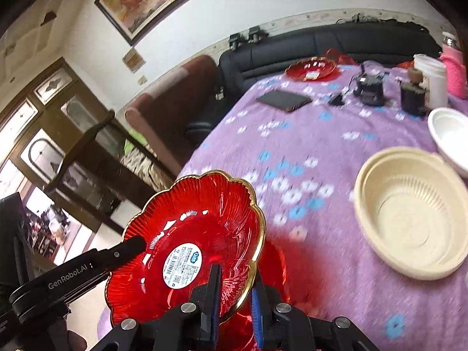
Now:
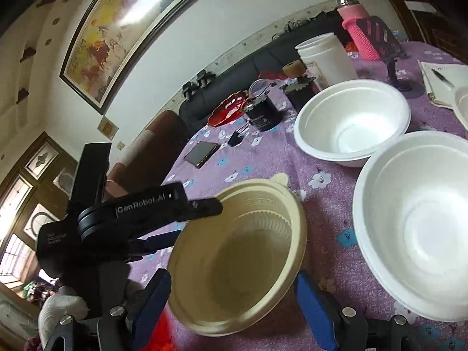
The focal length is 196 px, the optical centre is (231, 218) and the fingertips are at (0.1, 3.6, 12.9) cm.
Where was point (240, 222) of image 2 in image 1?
[393, 180]
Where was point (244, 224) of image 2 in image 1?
[394, 183]
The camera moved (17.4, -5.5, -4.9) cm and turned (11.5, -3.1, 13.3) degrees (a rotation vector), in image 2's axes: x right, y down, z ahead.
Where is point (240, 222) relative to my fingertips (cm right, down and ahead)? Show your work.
Match in image 1: (393, 180)
Lens distortion: too large to triangulate
Estimated depth ~ 21.0 cm
Right of the camera = (x - centre x) * depth / focal length = (240 - 231) * 21.0 / 196 = 1.0 cm
Down from the camera = (y - centre y) * depth / focal length = (222 - 218) * 21.0 / 196 = 0.4 cm
From the fingertips = (right, down, depth) - fingertips = (1.0, 0.4, 21.0) - (0.1, 3.6, 12.9) = (0.9, -3.2, 8.1) cm
Would the fingertips close on that exact spot? no
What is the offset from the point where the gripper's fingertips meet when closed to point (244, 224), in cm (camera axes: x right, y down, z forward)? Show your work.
Match in image 1: (394, 183)
Lens distortion: too large to triangulate
Estimated depth ~ 20.7 cm
Right of the camera = (x - centre x) * depth / focal length = (244 - 231) * 20.7 / 196 = 1.4 cm
Down from the camera = (y - centre y) * depth / focal length = (224 - 218) * 20.7 / 196 = 0.6 cm
From the fingertips = (right, down, depth) - fingertips = (1.4, 0.6, 20.7) - (0.1, 3.6, 12.9) = (1.3, -3.0, 7.8) cm
Would the fingertips close on that exact spot? no
